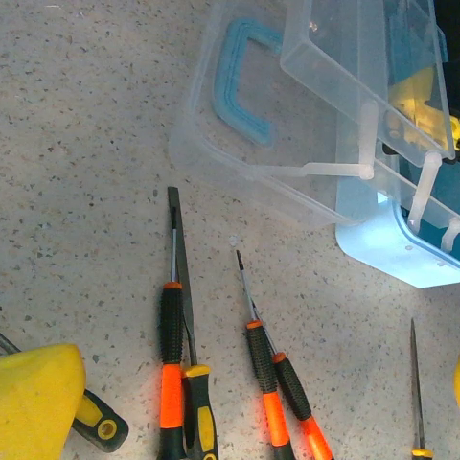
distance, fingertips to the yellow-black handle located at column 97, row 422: 0.124 metres
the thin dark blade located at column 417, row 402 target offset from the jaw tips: 0.136 metres right; 0.220 metres down; 0.164 metres forward
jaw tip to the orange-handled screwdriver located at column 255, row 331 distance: 0.156 metres
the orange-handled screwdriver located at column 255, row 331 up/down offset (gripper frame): 0.099 metres down
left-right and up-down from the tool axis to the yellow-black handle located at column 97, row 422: 0.079 metres left; 0.085 metres down
